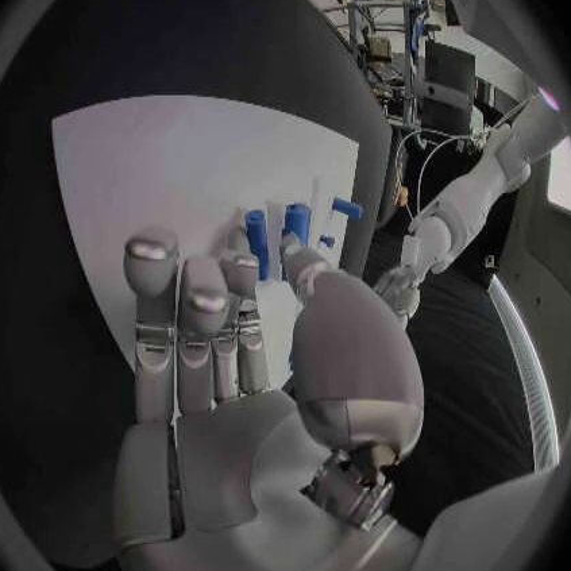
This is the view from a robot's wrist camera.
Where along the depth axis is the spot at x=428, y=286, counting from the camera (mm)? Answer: 1621mm.
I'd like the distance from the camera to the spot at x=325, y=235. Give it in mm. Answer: 284mm.
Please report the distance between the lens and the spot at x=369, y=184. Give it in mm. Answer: 437mm.
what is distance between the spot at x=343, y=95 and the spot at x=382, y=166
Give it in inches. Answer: 16.0in.
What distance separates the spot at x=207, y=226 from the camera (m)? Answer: 0.121m.
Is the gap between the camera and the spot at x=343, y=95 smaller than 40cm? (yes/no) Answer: Yes.
